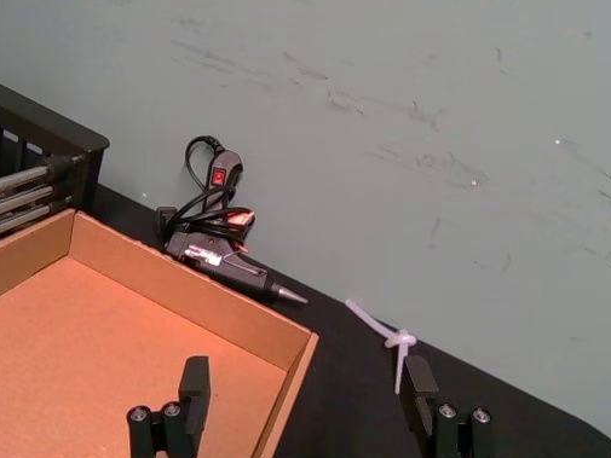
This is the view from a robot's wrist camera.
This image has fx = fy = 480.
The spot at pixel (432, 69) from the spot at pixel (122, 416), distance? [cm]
30.6 centimetres
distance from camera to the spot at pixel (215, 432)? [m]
That's 0.275 metres.
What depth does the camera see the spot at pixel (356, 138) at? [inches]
Somewhere near 15.0 inches.
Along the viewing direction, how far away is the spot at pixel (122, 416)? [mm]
The camera is 261 millimetres from the spot at pixel (122, 416).
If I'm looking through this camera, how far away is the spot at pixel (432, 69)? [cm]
34.8 centimetres.
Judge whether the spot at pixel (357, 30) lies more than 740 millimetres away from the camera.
No.
